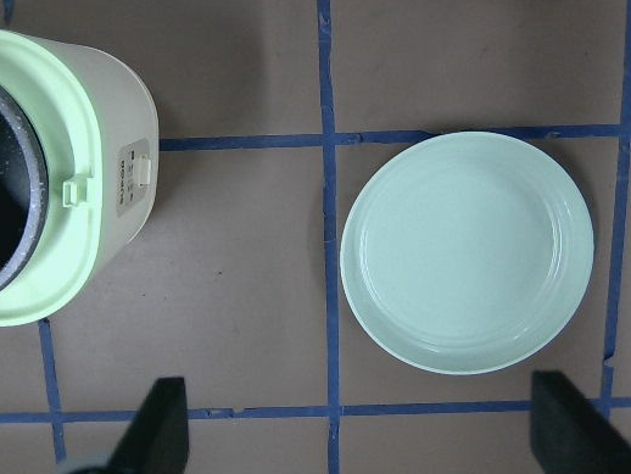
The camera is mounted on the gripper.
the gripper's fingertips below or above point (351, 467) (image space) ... above
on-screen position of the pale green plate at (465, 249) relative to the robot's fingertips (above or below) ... above
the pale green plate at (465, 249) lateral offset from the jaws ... right 11.2 cm
